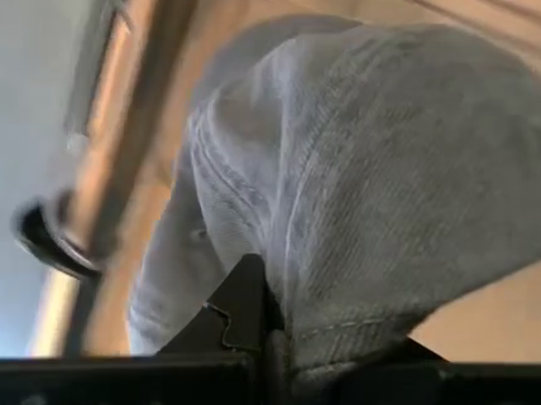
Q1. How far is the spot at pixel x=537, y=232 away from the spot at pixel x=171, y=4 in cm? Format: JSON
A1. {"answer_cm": 24.7}

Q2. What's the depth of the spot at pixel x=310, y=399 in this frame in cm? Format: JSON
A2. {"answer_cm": 6.3}

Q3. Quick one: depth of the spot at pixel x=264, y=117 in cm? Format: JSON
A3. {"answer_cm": 10.4}

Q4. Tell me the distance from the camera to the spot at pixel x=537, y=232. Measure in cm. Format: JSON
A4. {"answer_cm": 7.1}

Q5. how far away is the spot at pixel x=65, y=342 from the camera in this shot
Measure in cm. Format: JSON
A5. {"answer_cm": 34.0}

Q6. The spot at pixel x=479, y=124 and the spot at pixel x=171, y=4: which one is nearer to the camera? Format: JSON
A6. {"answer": "spot at pixel x=479, y=124"}

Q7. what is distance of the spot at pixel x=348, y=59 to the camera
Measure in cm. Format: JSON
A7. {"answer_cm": 8.9}

